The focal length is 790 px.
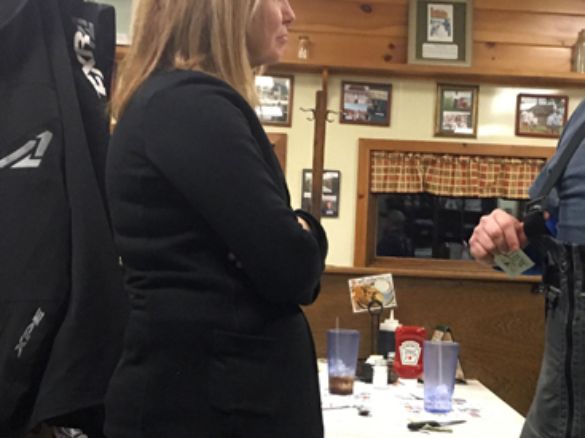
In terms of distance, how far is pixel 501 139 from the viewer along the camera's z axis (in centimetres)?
505

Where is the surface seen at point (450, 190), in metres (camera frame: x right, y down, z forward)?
(1.02, -0.18, 5.05)

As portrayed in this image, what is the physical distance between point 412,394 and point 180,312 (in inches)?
40.7

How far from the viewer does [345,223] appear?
203 inches

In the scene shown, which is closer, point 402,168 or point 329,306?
point 329,306

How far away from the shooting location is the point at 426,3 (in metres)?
5.05

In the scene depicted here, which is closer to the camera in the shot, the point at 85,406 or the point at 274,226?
the point at 274,226

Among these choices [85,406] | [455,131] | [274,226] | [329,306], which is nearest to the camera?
[274,226]

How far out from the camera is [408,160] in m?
5.11

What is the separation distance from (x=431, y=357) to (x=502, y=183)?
11.5 feet

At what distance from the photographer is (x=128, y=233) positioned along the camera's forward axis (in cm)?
109

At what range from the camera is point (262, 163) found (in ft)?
3.47

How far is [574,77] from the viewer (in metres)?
4.78

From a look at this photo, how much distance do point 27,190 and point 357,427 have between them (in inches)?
27.9

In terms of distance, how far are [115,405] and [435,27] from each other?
437cm

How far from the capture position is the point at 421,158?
510cm

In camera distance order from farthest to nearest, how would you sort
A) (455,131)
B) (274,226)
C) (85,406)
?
1. (455,131)
2. (85,406)
3. (274,226)

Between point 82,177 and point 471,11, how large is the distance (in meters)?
4.16

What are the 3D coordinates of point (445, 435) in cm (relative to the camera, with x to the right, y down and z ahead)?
(28, 40, 141)

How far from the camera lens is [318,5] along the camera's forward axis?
16.9 feet

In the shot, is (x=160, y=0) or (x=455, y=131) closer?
(x=160, y=0)

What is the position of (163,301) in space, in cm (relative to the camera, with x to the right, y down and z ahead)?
(-17, 11, 106)

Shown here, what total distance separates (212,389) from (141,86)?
418 millimetres
